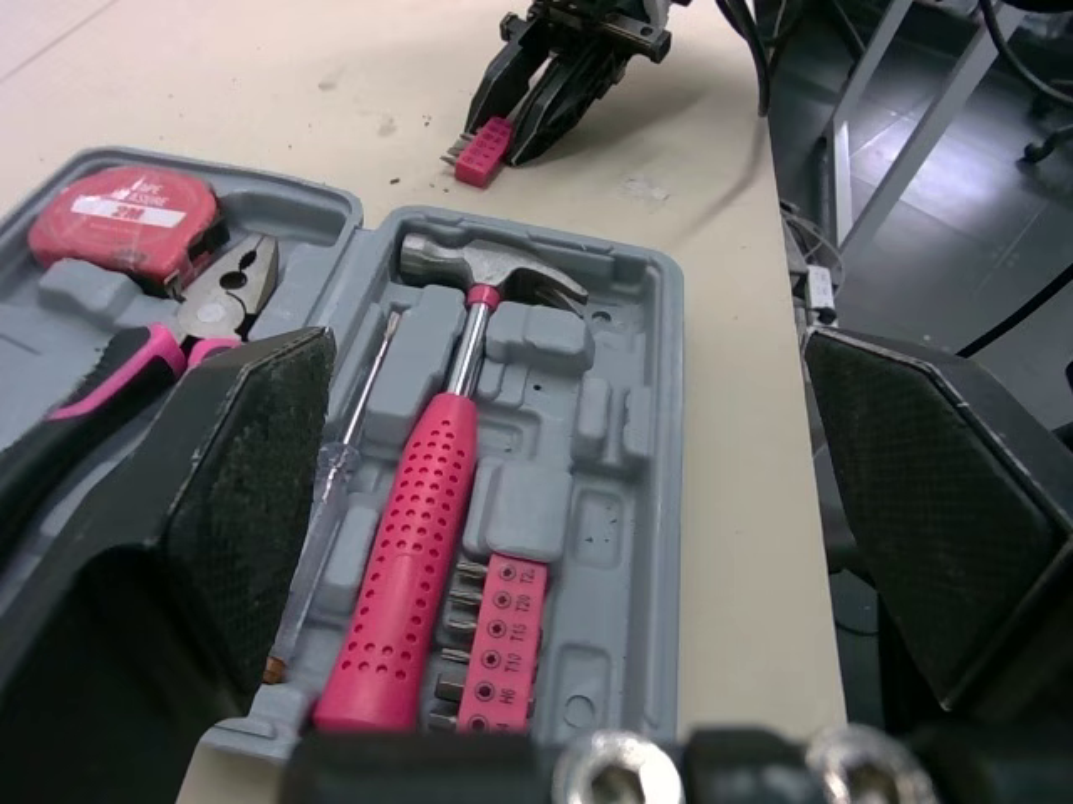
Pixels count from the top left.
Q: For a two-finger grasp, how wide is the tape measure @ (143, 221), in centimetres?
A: 6.1 centimetres
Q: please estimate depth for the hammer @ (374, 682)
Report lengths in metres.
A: 0.153 metres
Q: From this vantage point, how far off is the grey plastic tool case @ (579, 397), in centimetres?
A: 22.7 centimetres
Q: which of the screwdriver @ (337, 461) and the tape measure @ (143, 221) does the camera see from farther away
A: The tape measure
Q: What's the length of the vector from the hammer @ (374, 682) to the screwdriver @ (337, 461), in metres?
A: 0.068 metres
